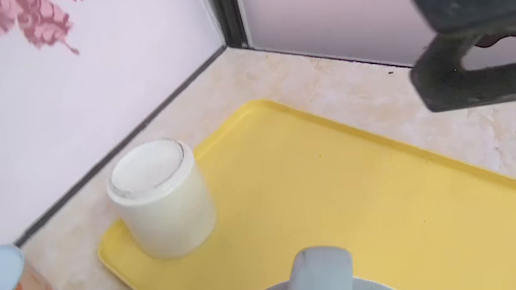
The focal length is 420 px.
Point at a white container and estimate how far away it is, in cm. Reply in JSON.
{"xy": [157, 190], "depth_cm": 36.9}
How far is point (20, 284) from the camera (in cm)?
35.2
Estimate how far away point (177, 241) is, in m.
0.40
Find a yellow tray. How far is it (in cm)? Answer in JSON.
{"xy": [441, 227], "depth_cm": 38.7}
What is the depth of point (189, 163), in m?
0.39
